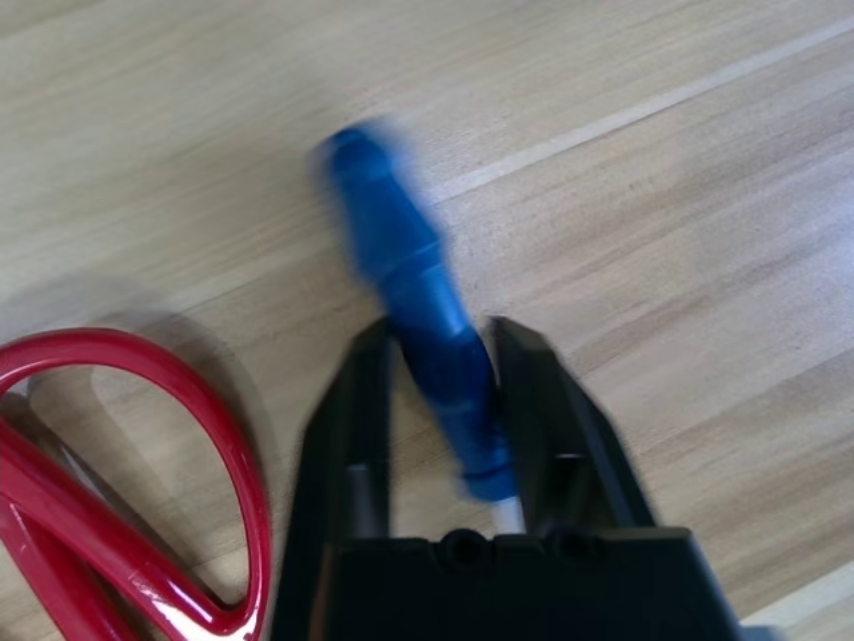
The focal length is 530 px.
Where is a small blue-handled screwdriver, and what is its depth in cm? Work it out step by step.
Position in the image: (407, 267)
Edge pixels: (396, 332), (460, 300)
Apparent span = √((460 − 396)² + (332 − 300)²) = 72 px
Physical span ≈ 1.7 cm
Distance = focal length × physical span ÷ apparent span = 530 × 1.7 ÷ 72 = 12.5 cm
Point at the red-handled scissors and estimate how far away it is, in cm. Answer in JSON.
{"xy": [147, 508], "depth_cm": 14.6}
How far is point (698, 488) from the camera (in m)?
0.156
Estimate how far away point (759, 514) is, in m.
0.159
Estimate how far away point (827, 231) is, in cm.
15.2
